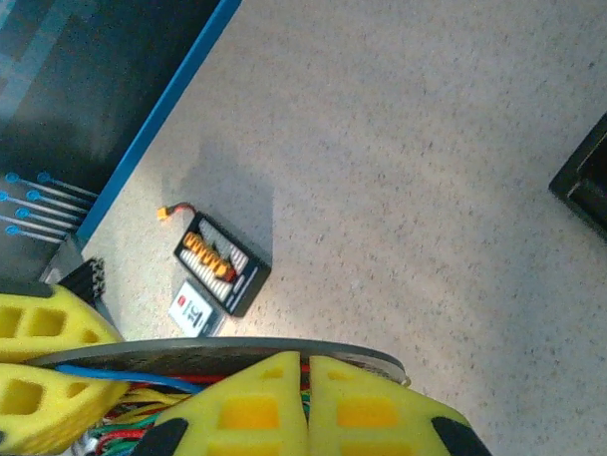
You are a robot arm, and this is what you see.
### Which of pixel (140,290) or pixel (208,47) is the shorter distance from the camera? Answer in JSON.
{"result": "pixel (140,290)"}

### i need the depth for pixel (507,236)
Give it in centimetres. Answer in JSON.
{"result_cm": 31.4}

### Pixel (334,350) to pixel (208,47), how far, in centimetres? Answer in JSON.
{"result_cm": 64.3}

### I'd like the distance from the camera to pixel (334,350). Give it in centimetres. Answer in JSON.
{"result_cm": 13.1}

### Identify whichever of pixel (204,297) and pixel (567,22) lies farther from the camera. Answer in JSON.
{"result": "pixel (204,297)"}

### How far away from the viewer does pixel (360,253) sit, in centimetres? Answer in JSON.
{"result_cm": 38.2}

